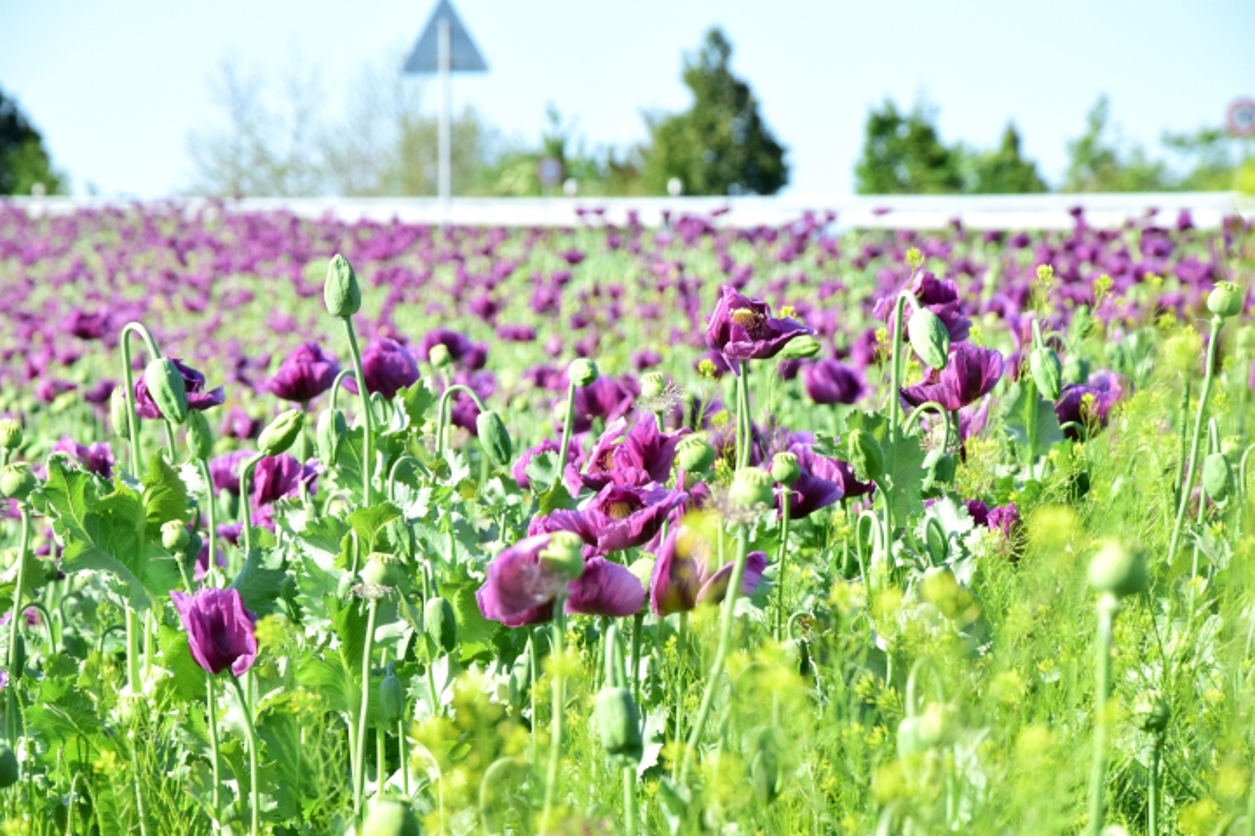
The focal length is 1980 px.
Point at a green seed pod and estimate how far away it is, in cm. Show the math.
Pixel: (617, 725)
Endpoints: (609, 688), (628, 763)
Span in pixels = √((628 − 609)² + (763 − 688)²) = 77 px
Physical span ≈ 3.9 cm
Depth = focal length × physical span ÷ span in pixels = 1980 × 3.9 ÷ 77 = 100.3 cm
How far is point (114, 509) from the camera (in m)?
1.30
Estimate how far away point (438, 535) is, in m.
1.38
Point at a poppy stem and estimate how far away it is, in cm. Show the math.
Pixel: (1194, 443)
Endpoints: (1170, 565), (1219, 317)
Span in pixels = √((1219 − 1170)² + (565 − 317)²) = 253 px
Physical span ≈ 17.8 cm
Depth = focal length × physical span ÷ span in pixels = 1980 × 17.8 ÷ 253 = 139.3 cm
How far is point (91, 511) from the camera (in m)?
1.29
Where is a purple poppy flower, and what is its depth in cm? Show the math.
Pixel: (696, 573)
Endpoints: (651, 579), (766, 566)
Span in pixels = √((766 − 651)² + (579 − 566)²) = 116 px
Physical span ≈ 6.5 cm
Depth = focal length × physical span ÷ span in pixels = 1980 × 6.5 ÷ 116 = 110.9 cm
